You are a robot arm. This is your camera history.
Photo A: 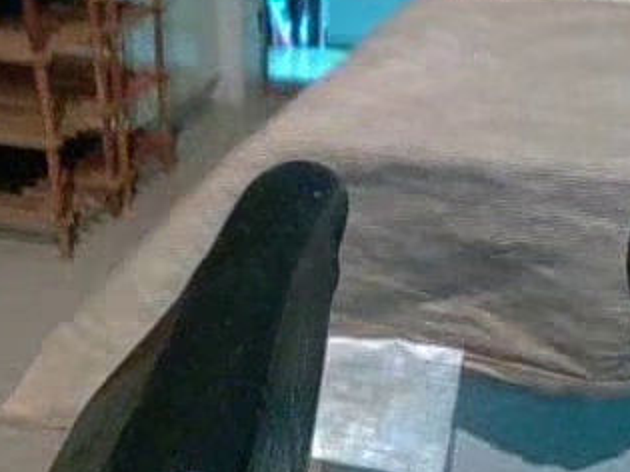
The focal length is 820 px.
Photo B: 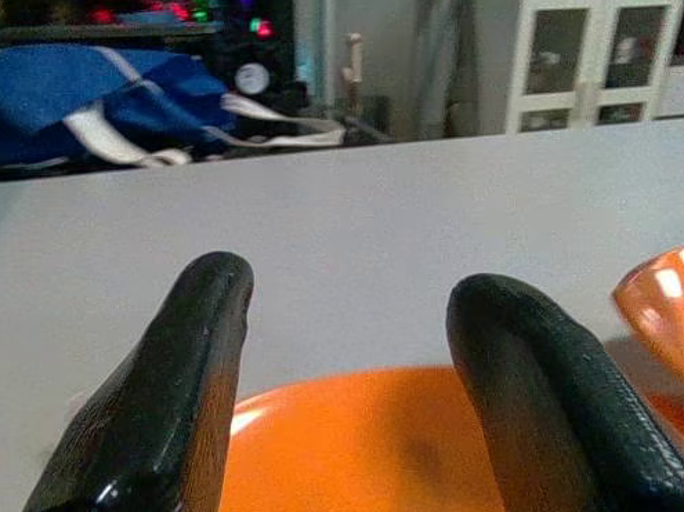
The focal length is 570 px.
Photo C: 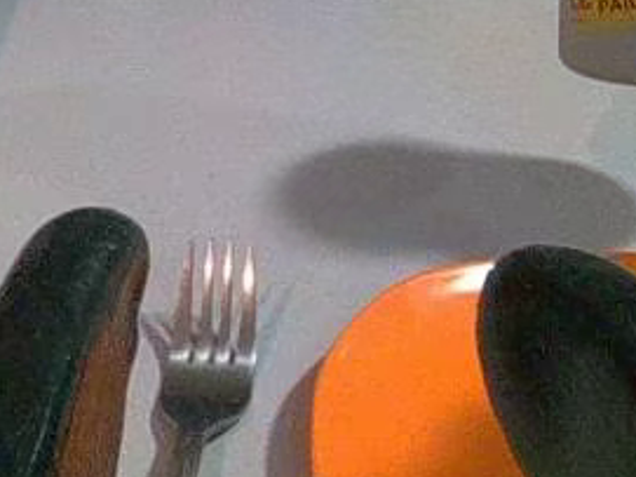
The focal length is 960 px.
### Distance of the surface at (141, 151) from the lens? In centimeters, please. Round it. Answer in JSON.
{"estimate_cm": 40}

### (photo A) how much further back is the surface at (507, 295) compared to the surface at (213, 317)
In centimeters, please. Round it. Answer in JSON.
{"estimate_cm": 23}

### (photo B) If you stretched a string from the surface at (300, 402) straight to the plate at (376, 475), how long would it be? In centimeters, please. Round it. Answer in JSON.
{"estimate_cm": 5}

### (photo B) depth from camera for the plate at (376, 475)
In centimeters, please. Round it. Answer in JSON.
{"estimate_cm": 22}

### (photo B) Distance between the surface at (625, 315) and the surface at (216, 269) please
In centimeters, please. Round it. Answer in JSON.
{"estimate_cm": 20}

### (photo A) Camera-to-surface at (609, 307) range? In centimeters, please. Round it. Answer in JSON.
{"estimate_cm": 29}

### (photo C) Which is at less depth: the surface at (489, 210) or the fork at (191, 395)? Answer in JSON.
{"estimate": "fork at (191, 395)"}

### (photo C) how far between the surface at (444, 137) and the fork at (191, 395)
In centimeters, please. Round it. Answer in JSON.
{"estimate_cm": 19}

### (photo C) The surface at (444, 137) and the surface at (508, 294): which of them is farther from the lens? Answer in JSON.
{"estimate": "surface at (444, 137)"}

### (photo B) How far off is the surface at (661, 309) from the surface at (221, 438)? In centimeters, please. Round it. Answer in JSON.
{"estimate_cm": 24}

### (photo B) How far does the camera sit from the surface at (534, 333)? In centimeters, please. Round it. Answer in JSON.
{"estimate_cm": 8}

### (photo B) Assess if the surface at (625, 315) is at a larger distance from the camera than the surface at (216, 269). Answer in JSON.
{"estimate": true}

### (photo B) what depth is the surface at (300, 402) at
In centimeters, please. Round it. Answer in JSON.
{"estimate_cm": 25}

